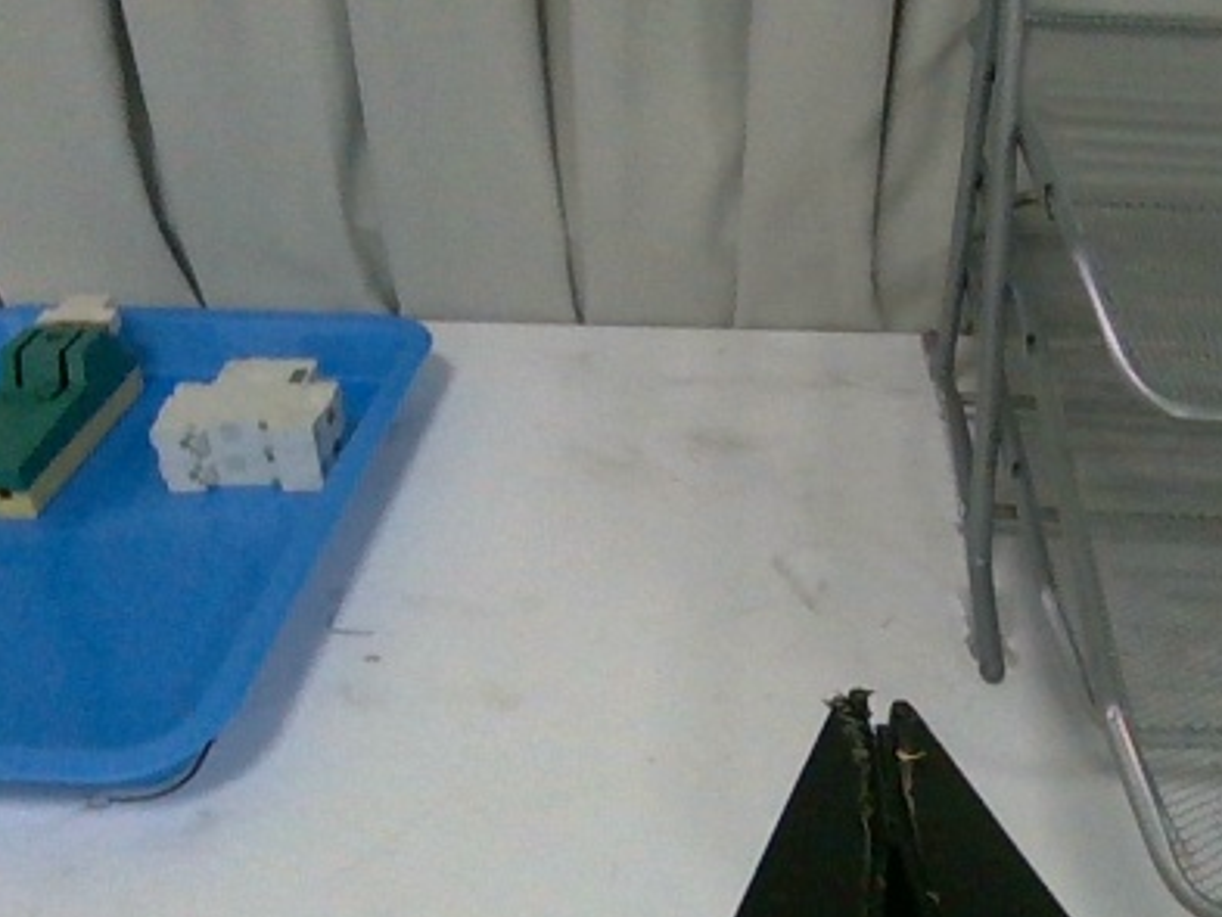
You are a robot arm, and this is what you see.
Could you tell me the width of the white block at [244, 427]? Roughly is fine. around 84 millimeters
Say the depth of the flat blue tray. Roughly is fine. around 509 millimeters
